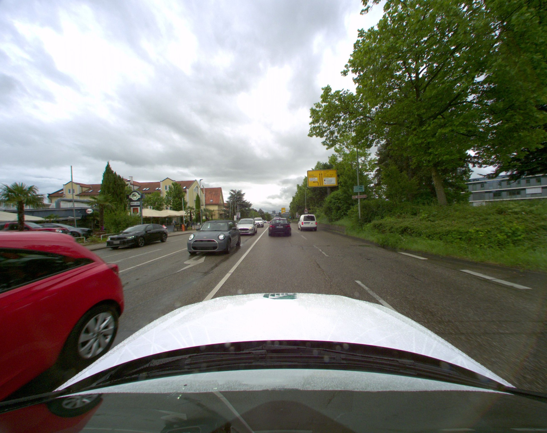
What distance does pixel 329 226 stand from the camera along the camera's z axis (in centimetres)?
2301

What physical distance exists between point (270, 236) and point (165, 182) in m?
54.8

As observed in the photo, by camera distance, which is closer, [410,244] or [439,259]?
[439,259]

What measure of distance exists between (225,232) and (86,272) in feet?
21.8

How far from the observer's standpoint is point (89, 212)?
26.4 metres

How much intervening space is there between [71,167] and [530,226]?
106 ft

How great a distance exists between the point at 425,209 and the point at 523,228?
13.3 ft

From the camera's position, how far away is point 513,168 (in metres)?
15.9

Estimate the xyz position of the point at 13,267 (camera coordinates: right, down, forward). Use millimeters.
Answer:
(-2760, 541, 2139)

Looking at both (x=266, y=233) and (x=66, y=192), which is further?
(x=66, y=192)

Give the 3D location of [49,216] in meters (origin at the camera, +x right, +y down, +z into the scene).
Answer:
(-28.78, 0.10, 25.79)

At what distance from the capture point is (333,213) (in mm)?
21656

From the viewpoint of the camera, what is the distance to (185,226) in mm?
31482

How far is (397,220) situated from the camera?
35.5ft

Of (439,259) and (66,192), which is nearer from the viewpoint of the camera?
(439,259)

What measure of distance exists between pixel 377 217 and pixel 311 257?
29.1ft

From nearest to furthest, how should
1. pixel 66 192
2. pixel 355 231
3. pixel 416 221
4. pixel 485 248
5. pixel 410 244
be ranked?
1. pixel 485 248
2. pixel 410 244
3. pixel 416 221
4. pixel 355 231
5. pixel 66 192

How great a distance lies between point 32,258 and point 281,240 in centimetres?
1095

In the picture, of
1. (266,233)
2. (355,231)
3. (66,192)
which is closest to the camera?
(355,231)

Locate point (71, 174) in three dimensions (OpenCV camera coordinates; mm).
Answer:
(-20809, -4108, 20683)

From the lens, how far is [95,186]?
63236 mm

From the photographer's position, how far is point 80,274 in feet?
6.79

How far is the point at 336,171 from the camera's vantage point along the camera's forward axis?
24717mm
